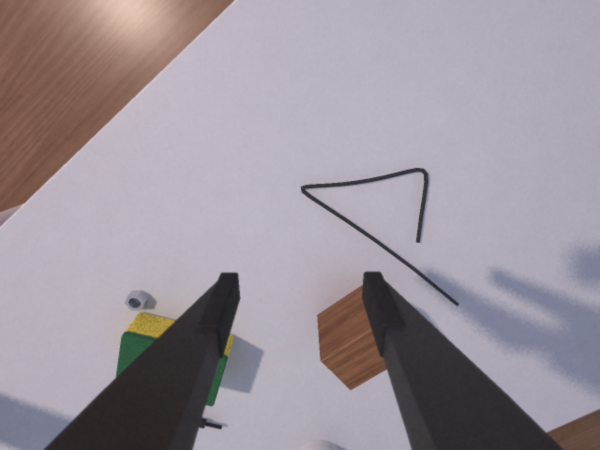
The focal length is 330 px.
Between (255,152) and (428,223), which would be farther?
(428,223)

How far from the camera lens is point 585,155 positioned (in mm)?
254

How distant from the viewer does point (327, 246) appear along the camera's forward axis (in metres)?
0.283

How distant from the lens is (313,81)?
23.6 cm

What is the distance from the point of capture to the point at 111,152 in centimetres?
25.5

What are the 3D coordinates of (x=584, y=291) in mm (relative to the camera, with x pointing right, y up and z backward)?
(258, -60, -298)

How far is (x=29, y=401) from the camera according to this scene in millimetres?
351

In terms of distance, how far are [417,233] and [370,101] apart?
4.49 inches

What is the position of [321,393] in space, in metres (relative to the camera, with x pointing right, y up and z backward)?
(0.022, -0.176, -0.344)

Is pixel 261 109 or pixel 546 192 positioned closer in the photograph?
pixel 261 109

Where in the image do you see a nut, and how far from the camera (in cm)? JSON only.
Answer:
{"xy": [133, 303], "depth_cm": 30.1}

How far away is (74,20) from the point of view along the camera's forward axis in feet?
2.586

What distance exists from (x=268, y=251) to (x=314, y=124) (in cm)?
11.3

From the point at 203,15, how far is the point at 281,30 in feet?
2.303

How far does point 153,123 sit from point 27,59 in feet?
2.867

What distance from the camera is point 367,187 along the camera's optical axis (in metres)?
0.264

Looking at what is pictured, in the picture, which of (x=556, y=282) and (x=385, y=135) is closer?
(x=385, y=135)

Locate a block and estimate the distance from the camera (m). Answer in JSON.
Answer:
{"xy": [349, 341], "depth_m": 0.248}

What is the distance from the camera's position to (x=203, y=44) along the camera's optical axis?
0.749 feet
